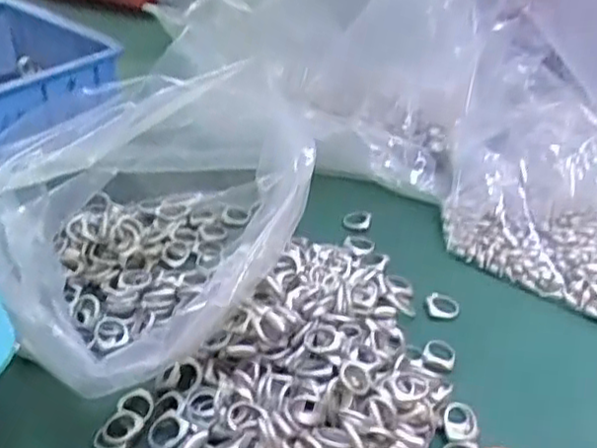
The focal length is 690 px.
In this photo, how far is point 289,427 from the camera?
0.373 metres

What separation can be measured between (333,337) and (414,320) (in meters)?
0.076

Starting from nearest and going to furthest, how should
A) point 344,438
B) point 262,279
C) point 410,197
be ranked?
point 344,438
point 262,279
point 410,197

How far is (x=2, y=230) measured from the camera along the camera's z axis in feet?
1.382

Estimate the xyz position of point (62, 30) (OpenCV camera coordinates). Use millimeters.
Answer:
(-237, -195, 706)

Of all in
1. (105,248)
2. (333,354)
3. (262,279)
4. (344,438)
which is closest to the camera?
(344,438)

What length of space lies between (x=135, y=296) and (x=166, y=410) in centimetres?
9.7

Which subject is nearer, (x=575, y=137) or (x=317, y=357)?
(x=317, y=357)

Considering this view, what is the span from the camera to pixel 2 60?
2.603ft

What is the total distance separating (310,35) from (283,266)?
0.306m

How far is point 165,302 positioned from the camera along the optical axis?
0.477 meters

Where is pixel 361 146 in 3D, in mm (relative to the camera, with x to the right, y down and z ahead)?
(54, -66, 592)

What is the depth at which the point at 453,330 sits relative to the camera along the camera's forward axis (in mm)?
477

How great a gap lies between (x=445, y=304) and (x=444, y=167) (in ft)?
0.499

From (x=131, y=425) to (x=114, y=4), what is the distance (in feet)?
2.455

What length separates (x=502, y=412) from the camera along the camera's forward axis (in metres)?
0.463

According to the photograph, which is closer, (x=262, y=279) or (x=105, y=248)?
(x=262, y=279)

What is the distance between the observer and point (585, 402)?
1.472 ft

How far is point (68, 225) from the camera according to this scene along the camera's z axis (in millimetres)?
531

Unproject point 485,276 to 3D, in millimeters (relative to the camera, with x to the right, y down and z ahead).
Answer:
(140, 39, 512)

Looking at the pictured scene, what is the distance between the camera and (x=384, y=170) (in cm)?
59.4

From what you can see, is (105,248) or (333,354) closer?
(333,354)

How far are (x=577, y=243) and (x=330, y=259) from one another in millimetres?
185
